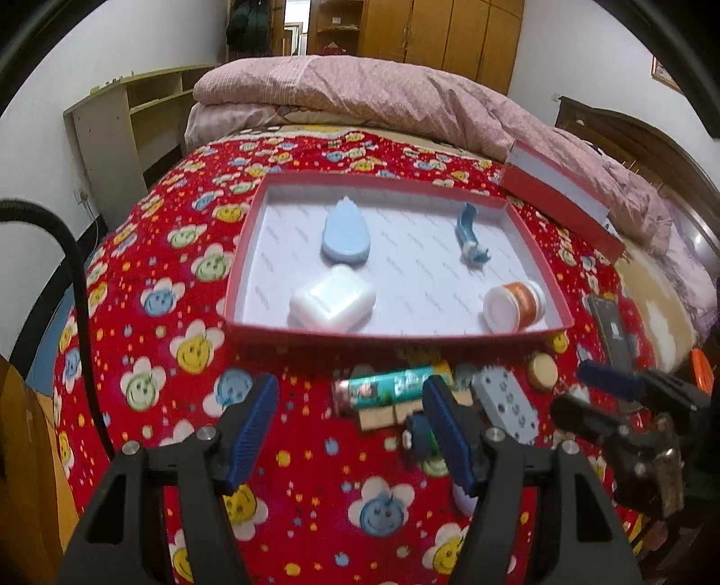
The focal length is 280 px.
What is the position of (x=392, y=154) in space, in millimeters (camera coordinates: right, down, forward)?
(77, -270, 430)

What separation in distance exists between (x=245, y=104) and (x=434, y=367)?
768mm

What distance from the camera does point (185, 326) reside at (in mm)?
179

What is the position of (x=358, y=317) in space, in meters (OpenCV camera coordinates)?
(0.007, 0.006, 0.186)

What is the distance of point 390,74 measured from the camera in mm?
562

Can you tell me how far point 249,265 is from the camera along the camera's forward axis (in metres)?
0.210

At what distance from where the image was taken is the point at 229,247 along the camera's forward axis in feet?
0.721

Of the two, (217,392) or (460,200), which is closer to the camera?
(217,392)

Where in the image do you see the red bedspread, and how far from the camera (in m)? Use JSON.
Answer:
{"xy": [149, 315], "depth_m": 0.176}

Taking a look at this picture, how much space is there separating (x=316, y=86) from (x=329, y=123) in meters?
0.111

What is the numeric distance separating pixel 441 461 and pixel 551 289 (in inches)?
7.67

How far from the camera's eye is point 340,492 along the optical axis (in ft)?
0.447

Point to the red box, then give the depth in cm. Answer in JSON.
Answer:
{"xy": [546, 279], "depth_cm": 22.4}

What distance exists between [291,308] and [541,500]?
17.4 cm

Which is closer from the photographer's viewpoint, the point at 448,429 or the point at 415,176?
the point at 448,429

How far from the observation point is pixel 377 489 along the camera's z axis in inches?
5.47

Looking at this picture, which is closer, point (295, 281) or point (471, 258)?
point (295, 281)

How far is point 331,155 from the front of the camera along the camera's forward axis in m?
0.378

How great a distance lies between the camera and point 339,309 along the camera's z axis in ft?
0.587
